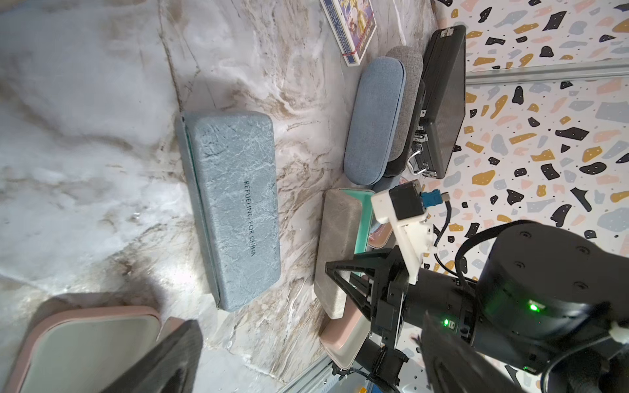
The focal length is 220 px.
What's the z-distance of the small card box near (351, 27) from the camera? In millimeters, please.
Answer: It's roughly 249 millimeters from the lens.
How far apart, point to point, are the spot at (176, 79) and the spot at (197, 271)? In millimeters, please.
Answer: ~148 millimeters
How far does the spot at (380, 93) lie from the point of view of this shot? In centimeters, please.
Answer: 29.8 centimeters, roughly.
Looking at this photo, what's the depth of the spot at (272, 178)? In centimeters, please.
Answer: The spot at (272, 178) sits about 19.6 centimeters away.
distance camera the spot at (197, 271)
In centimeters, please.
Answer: Around 20.2 centimeters.
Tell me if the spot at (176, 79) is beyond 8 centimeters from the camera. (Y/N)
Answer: Y
